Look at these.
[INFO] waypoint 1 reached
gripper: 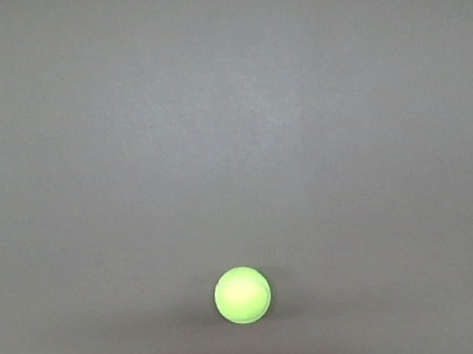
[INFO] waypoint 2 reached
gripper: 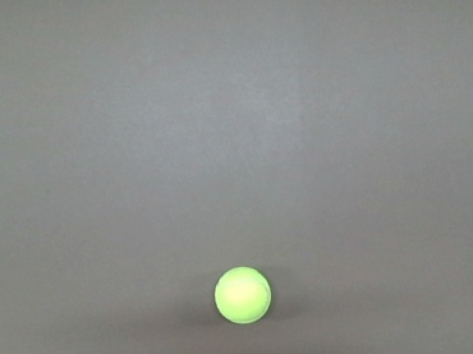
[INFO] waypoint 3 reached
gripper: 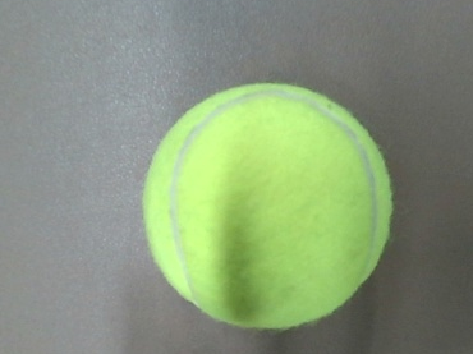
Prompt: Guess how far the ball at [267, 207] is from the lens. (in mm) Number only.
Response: 105

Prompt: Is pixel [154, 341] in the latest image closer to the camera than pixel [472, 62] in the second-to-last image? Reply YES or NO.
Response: YES.

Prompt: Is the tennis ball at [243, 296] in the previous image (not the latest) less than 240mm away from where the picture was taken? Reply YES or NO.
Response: NO.

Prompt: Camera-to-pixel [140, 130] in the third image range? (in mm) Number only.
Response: 152

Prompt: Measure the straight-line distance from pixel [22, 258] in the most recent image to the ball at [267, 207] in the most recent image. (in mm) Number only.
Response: 92

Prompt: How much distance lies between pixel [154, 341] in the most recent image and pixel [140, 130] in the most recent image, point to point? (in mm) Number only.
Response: 67

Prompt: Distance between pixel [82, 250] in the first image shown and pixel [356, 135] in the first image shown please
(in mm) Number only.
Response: 340

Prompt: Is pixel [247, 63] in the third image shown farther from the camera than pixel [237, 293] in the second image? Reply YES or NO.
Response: NO.

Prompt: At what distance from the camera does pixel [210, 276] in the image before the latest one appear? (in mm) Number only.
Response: 580

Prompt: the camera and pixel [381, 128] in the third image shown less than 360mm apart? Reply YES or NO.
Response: YES.

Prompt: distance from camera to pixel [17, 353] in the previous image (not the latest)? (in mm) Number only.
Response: 577

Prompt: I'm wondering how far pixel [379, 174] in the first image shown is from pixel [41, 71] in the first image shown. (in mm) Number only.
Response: 401

